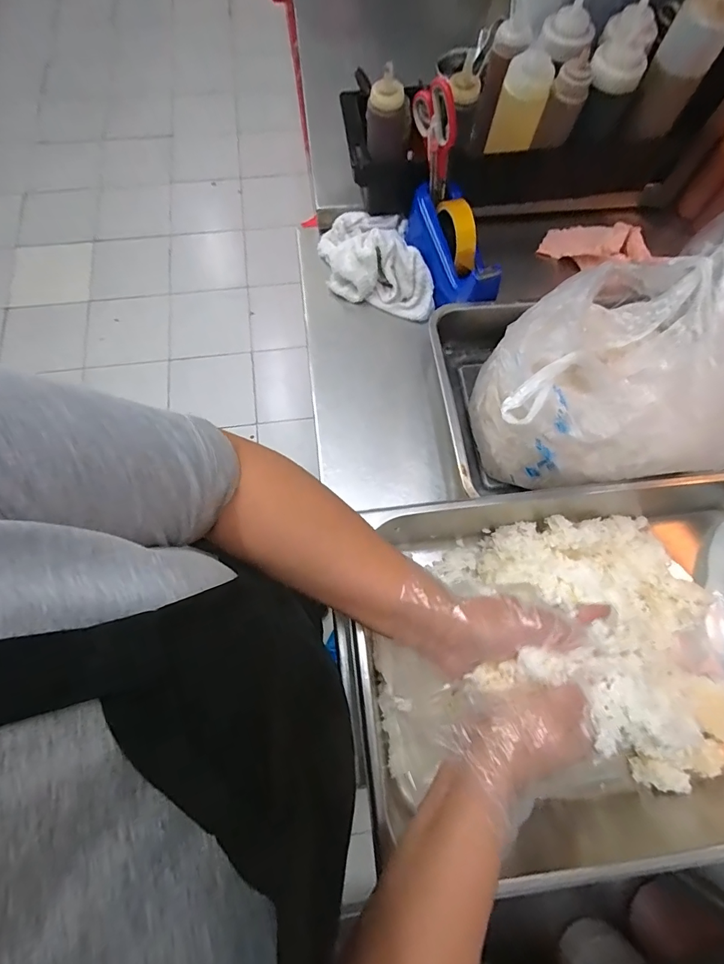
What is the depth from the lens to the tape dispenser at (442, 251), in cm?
61.0
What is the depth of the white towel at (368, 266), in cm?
64.8
